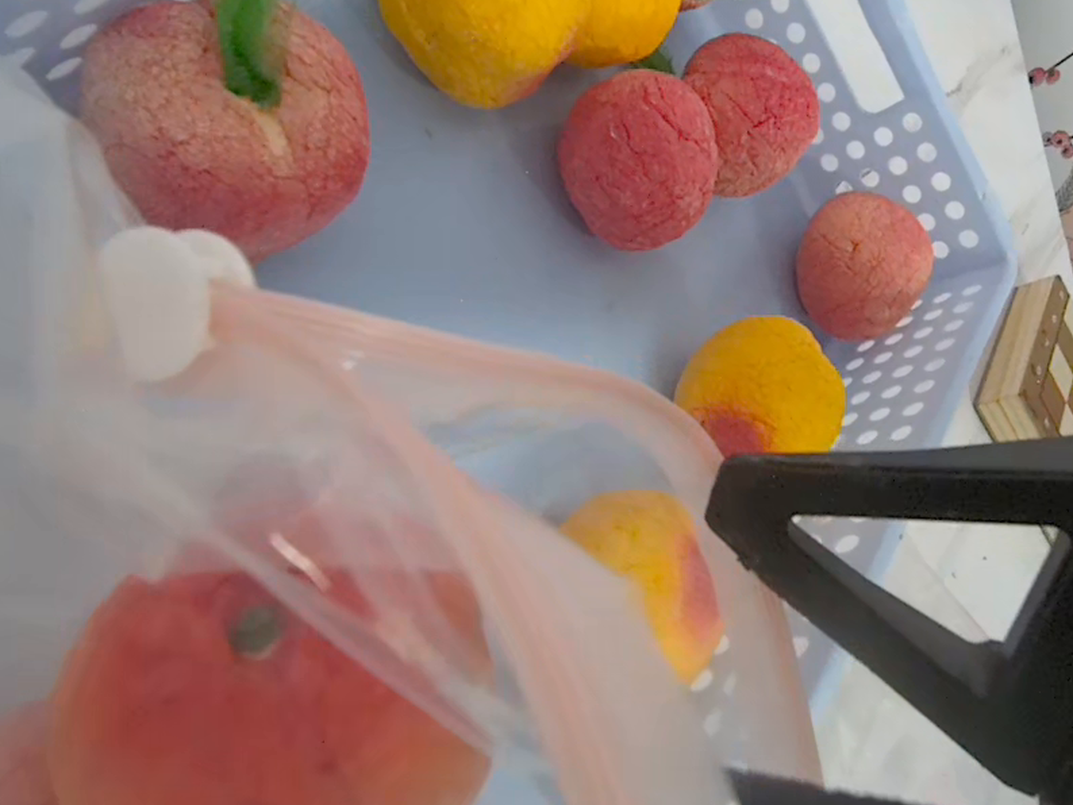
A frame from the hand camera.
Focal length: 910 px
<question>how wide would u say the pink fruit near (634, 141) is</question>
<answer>5.6 cm.</answer>
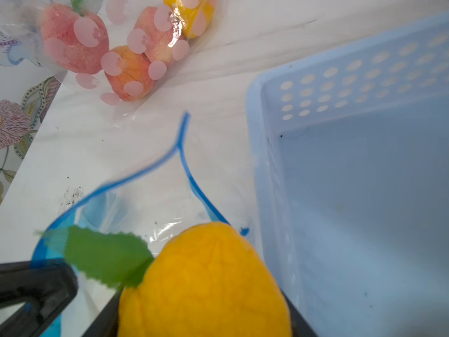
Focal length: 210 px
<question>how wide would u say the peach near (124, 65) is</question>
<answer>5.2 cm.</answer>
